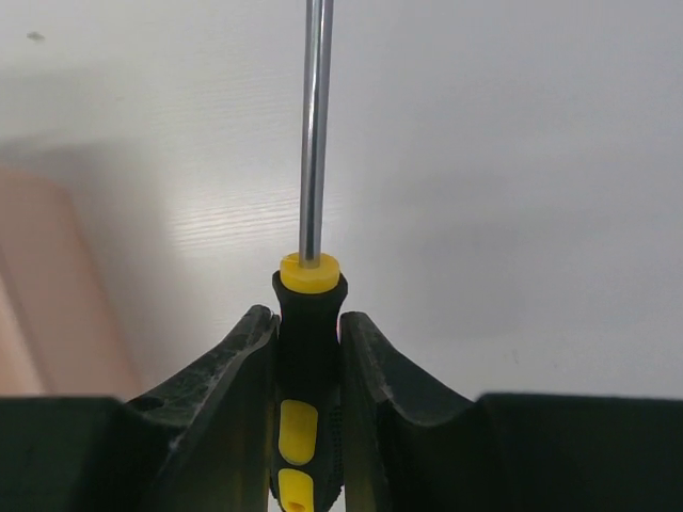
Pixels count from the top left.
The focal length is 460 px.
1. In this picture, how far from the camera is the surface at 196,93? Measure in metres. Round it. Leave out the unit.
0.38
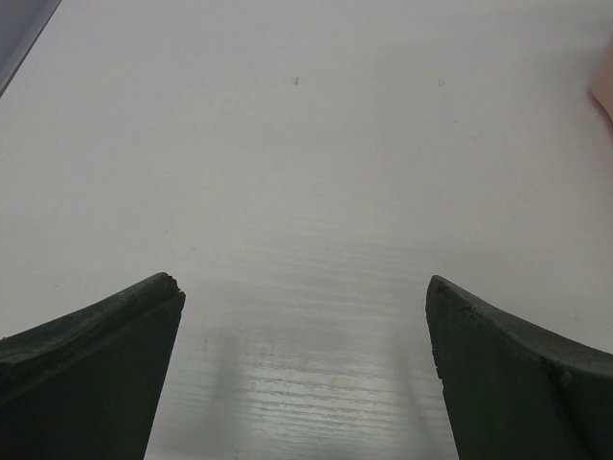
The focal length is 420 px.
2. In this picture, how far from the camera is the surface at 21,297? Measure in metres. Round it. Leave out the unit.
0.20
